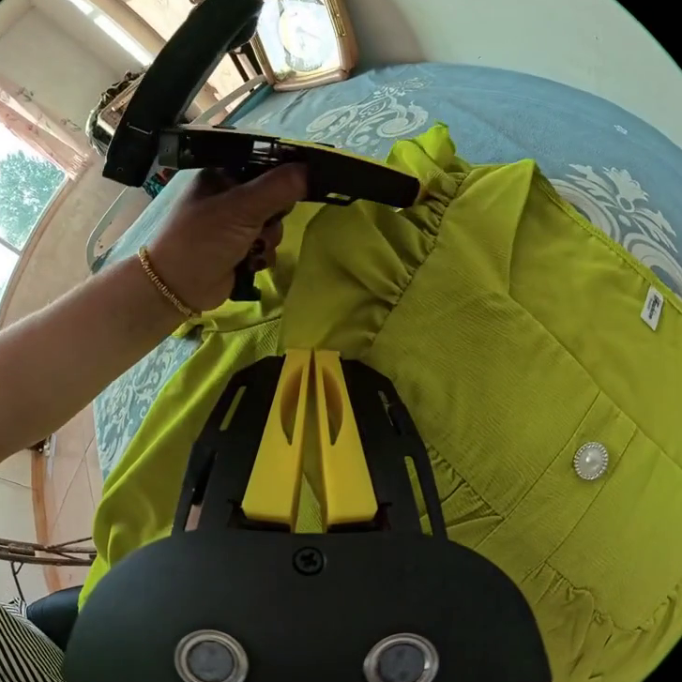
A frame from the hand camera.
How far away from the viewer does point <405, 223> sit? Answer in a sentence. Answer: The depth of point <405, 223> is 21.6 centimetres.
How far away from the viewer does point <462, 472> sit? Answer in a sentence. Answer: The depth of point <462, 472> is 15.0 centimetres.
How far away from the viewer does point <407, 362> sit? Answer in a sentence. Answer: The depth of point <407, 362> is 19.2 centimetres.
